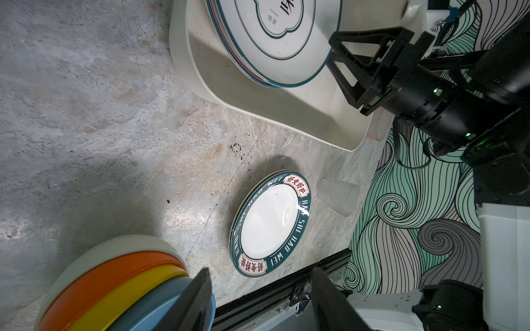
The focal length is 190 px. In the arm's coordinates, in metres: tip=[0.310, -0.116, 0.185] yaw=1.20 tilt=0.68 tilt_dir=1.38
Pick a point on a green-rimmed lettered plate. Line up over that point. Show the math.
Green-rimmed lettered plate: pixel (272, 226)
Where the gripper would land: (165, 173)
Gap right in the image: about 0.181 m
Gap up in the image: about -0.155 m
Image right, in the arm's axes = (cos(yaw), sin(yaw)) = (cos(1.20), sin(1.20)) = (0.362, 0.932)
Image up, in the arm's axes = (-sin(yaw), cos(yaw)) = (-0.932, 0.362)
Move = gap right * image right + gap up * image up = 0.181 * (0.362, 0.932) + (-0.155) * (-0.932, 0.362) = (0.210, 0.113) m
New position = tip + move = (0.310, -0.116) + (0.210, 0.113) = (0.520, -0.003) m
Distance to move = sqrt(0.210^2 + 0.113^2) = 0.238 m
Lined up before the move (within 0.02 m)? 0.238 >= 0.02, so no
